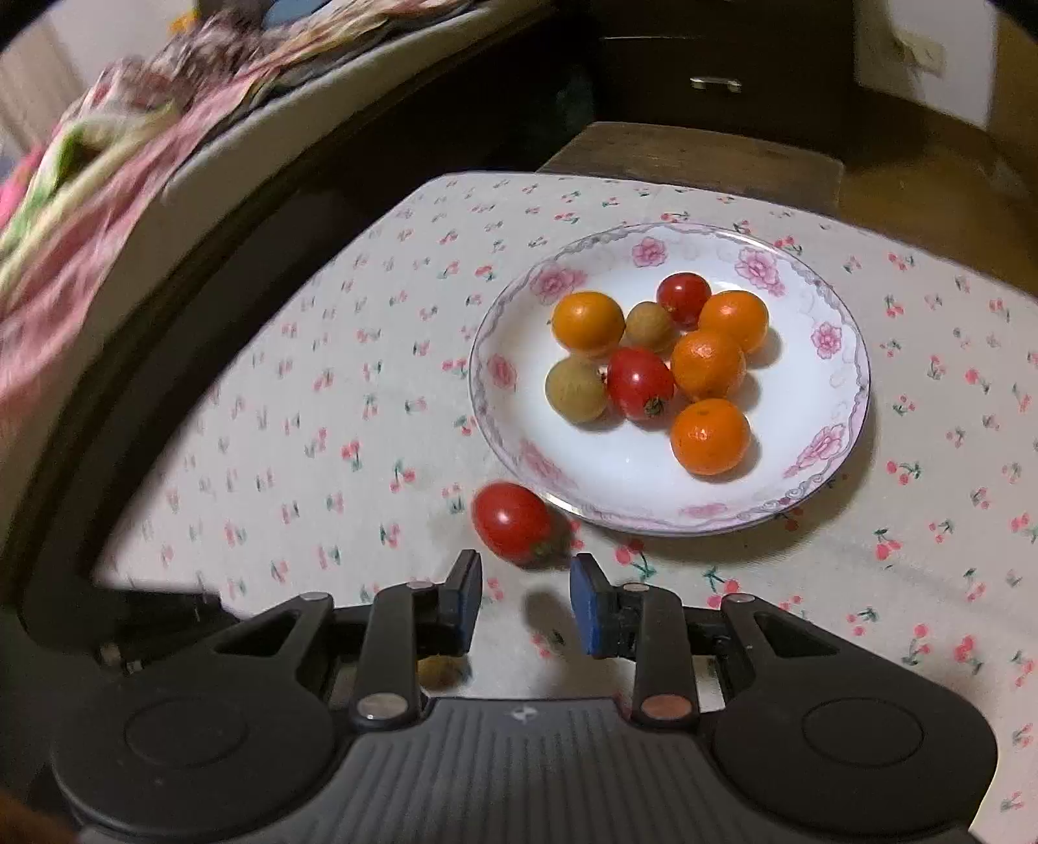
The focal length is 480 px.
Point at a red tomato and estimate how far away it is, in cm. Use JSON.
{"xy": [639, 382], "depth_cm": 20.3}
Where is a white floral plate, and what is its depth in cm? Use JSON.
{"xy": [614, 472], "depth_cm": 21.0}
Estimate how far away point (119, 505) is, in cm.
29.3
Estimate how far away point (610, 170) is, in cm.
38.5
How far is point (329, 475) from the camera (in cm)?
25.8
